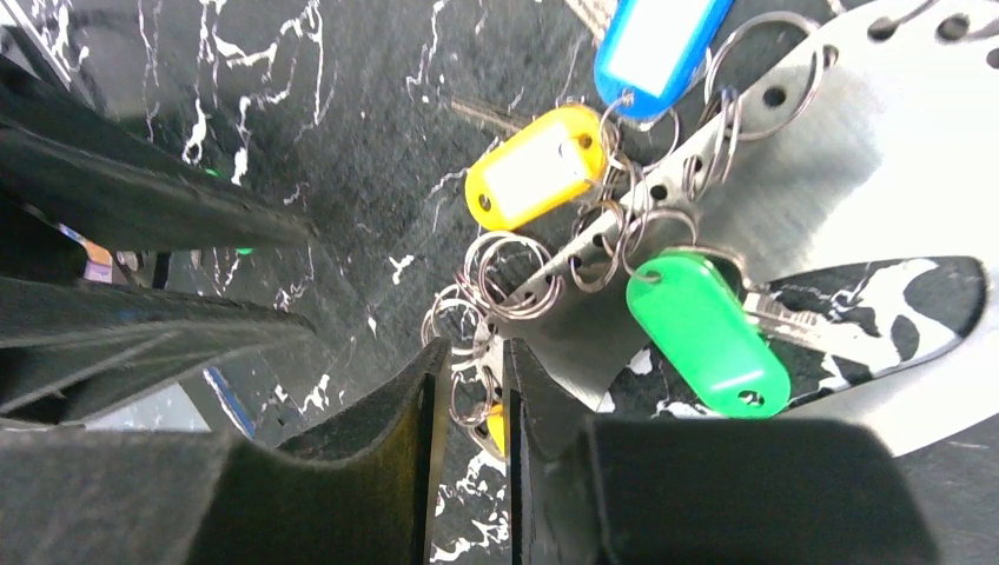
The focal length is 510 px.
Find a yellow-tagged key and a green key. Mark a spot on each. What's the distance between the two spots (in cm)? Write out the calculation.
Yellow-tagged key: pixel (531, 175), depth ≈ 13.8 cm
Green key: pixel (685, 306), depth ≈ 12.1 cm
Gap in the image plane ≈ 4.9 cm
Depth gap = 13.8 − 12.1 = 1.7 cm
Total distance = √(gap in the image plane² + depth gap²) = √(4.9² + 1.7²) = 5.2 cm
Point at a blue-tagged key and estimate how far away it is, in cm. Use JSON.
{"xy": [660, 32], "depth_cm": 10.9}
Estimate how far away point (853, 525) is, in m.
0.030
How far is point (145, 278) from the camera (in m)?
0.330
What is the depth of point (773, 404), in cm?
12.0
